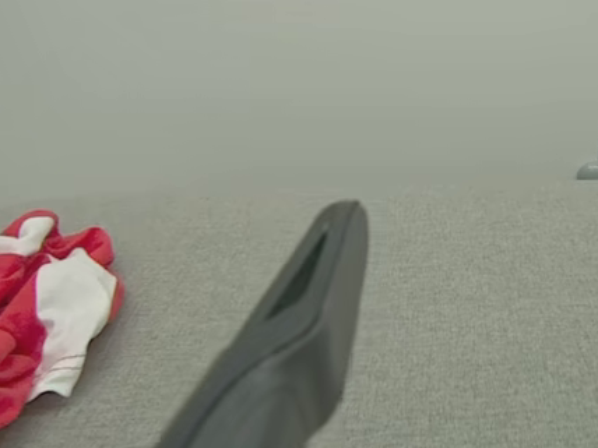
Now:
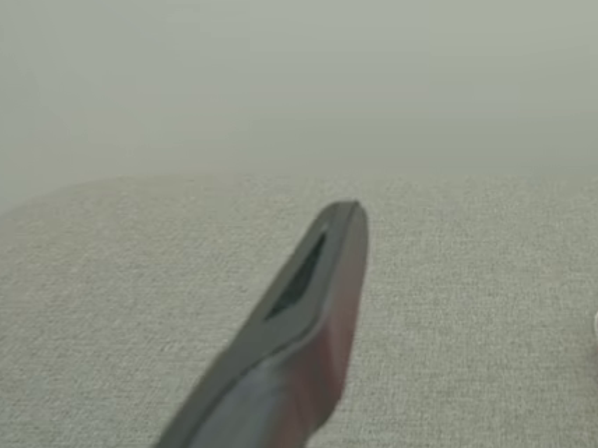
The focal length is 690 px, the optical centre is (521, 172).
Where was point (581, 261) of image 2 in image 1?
[532, 279]
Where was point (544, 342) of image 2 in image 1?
[493, 381]
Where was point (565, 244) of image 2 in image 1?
[514, 265]
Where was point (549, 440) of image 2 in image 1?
out of view
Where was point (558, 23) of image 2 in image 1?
[502, 21]
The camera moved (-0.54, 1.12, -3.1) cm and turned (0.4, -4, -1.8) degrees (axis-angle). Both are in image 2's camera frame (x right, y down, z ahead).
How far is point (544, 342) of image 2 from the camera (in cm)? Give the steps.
In image 1: (493, 381)
Lens distortion: small
Without the rotation = (493, 381) rotated by (-0.4, 4, 1.8) degrees = (535, 386)
Shift in y = 386 − 342 = 44 px
Pixels from centre = 386 − 172 = 214 px
Depth = (focal length × move down − pixels from centre × move ahead) ÷ shift = (690 × 1.12 − 214 × (-3.1)) ÷ 44 = (772.8 − (-663.4)) ÷ 44 = 1436.2 ÷ 44 = 32.6 cm
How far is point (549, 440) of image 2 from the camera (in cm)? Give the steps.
In image 1: out of view, so can't triangulate
Depth by eye ≈ 27.5 cm
